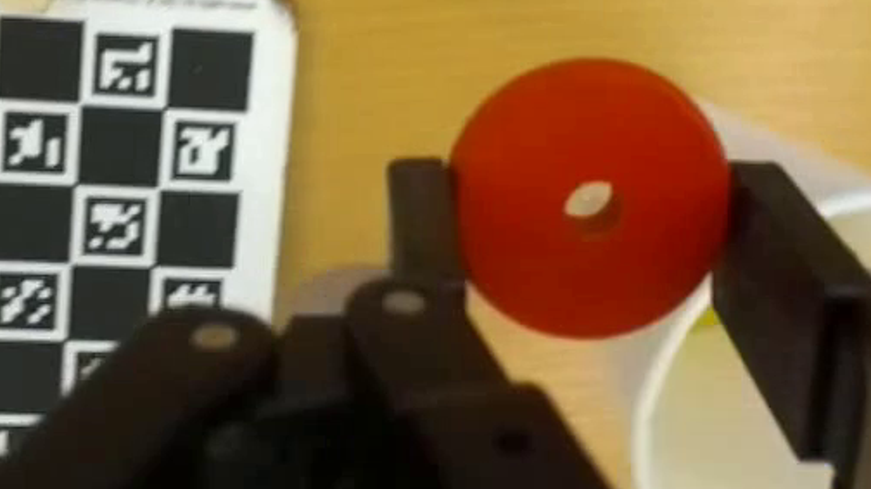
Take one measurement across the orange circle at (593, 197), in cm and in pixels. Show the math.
Actual size ≈ 3.6 cm
Opposite edges: (580, 59), (608, 338)
Size in the image = √((608 - 580)² + (338 - 59)²) = 280 px
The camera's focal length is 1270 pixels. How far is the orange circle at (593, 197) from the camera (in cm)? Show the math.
Distance = focal length × actual size / size in the image = 1270 × 3.6 / 280 = 16.3 cm
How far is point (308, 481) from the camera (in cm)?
11.8
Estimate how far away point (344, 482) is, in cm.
12.0
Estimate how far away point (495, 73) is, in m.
0.321
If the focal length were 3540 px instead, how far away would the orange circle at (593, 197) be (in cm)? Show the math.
Distance = focal length × actual size / size in the image = 3540 × 3.6 / 280 = 45.5 cm
